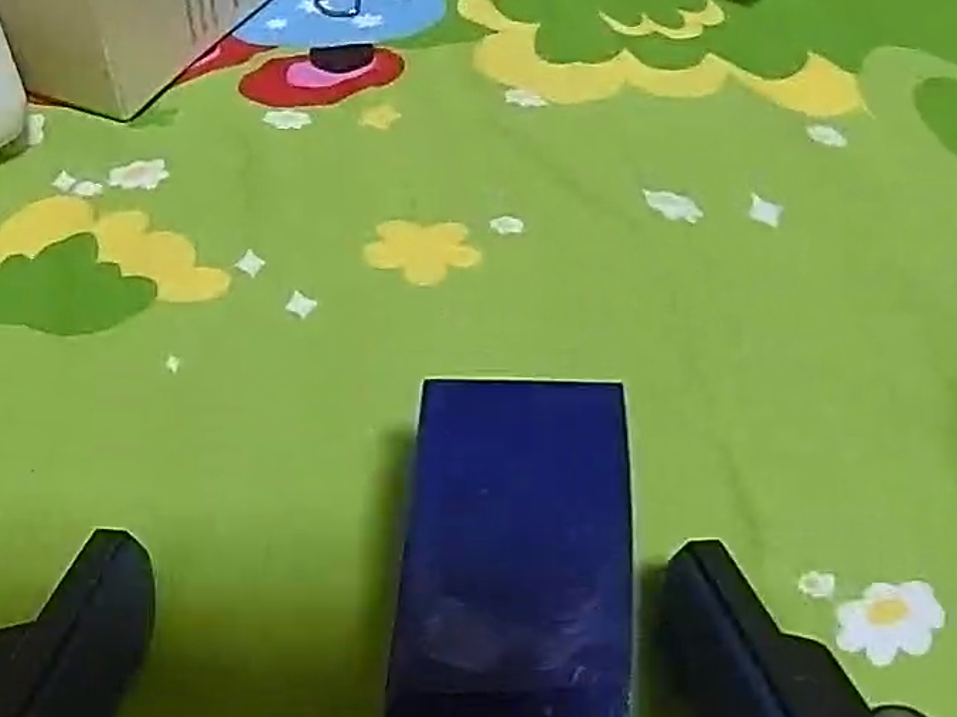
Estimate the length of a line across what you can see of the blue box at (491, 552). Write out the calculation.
Real size ≈ 2.8 cm
Edge pixels: (404, 547), (633, 562)
Apparent size = √((633 − 404)² + (562 − 547)²) = 229 px
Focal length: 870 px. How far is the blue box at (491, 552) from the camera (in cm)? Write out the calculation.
Depth = focal length × real size ÷ apparent size = 870 × 2.8 ÷ 229 = 10.6 cm
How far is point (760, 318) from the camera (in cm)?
15.5
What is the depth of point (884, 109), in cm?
20.3
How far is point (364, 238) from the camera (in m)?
0.17
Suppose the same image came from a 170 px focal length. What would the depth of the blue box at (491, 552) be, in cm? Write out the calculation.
Depth = focal length × real size ÷ apparent size = 170 × 2.8 ÷ 229 = 2.1 cm
